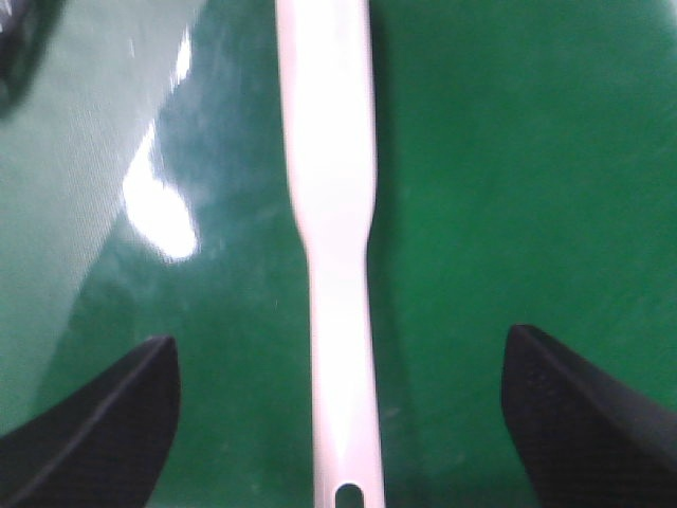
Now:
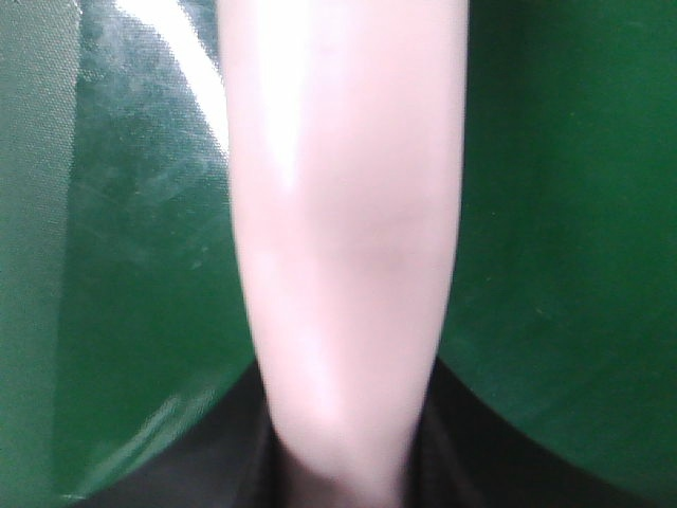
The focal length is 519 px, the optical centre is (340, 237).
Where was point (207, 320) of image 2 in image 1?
[196, 301]
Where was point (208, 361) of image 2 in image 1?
[188, 335]
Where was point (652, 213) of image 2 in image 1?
[525, 277]
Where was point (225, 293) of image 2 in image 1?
[216, 282]
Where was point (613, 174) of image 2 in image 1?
[503, 246]
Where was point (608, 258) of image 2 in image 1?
[495, 304]
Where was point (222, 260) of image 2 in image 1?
[220, 256]
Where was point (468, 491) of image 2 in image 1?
on the gripper
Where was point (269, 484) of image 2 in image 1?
on the gripper
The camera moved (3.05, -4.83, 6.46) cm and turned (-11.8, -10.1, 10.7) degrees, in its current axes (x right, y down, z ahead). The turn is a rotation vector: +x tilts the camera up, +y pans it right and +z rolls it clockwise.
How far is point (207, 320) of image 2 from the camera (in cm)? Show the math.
In image 1: (196, 301)
Lens distortion: small
Without the rotation = (196, 301) rotated by (11.8, 10.1, -10.7) degrees = (295, 210)
Disparity in y = 210 - 320 = -110 px
Pixels from centre = 210 - 237 = -27 px
Depth = (focal length · move down - pixels from centre · move ahead) / disparity = (519 · (-4.83) - (-27) · 6.46) / (-110) = (-2506.77 - (-174.42)) / (-110) = -2332.35 / (-110) = 21.2 cm
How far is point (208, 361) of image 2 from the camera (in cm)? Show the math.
In image 1: (188, 335)
Lens distortion: small
Without the rotation = (188, 335) rotated by (11.8, 10.1, -10.7) degrees = (295, 243)
Disparity in y = 243 - 361 = -118 px
Pixels from centre = 243 - 237 = 6 px
Depth = (focal length · move down - pixels from centre · move ahead) / disparity = (519 · (-4.83) - 6 · 6.46) / (-118) = (-2506.77 - 38.76) / (-118) = -2545.53 / (-118) = 21.6 cm
